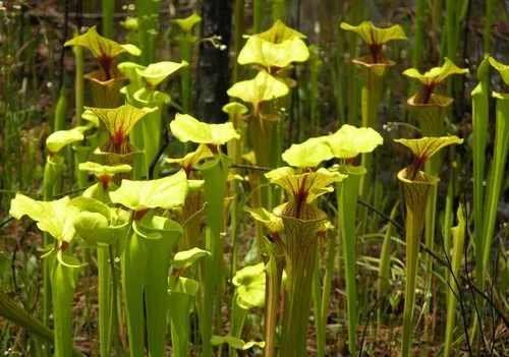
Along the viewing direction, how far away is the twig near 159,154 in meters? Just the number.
1.98
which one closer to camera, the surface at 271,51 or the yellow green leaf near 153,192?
yellow green leaf near 153,192
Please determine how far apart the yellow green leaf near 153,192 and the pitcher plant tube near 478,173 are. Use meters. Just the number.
0.71
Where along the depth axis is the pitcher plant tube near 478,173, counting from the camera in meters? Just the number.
2.13
